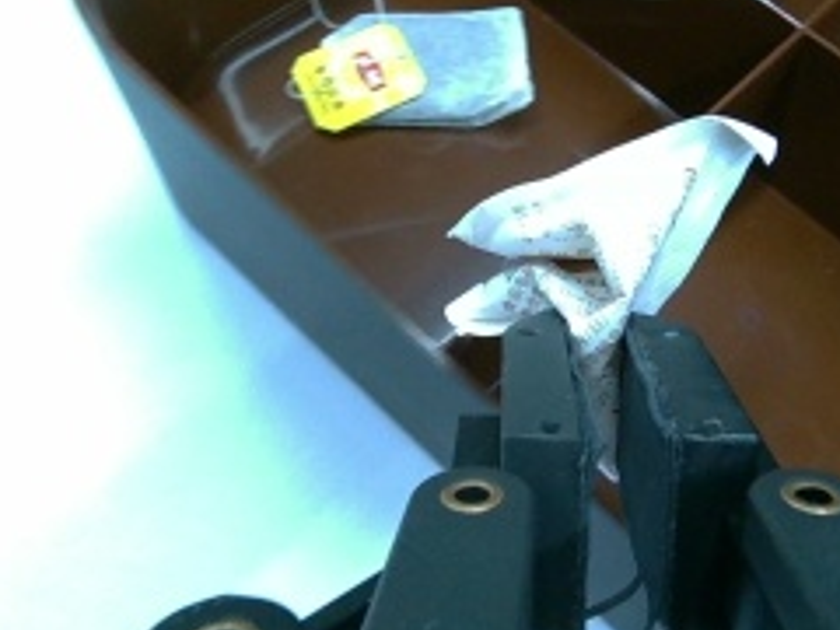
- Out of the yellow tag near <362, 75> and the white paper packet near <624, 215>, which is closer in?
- Should be the white paper packet.
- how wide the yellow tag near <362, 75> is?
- About 3.2 cm.
